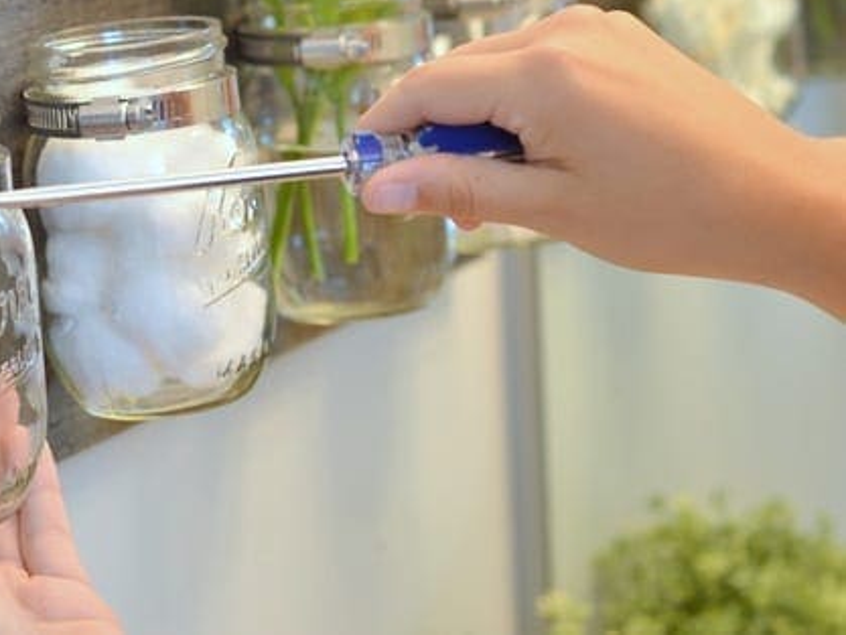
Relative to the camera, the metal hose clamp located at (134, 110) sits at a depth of 94.5 centimetres.
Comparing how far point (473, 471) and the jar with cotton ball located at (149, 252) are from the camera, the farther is point (473, 471).
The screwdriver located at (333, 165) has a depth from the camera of 90.5 centimetres.
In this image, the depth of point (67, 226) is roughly 95.9 centimetres.
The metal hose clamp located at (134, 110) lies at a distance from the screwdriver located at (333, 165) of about 7.5 centimetres.
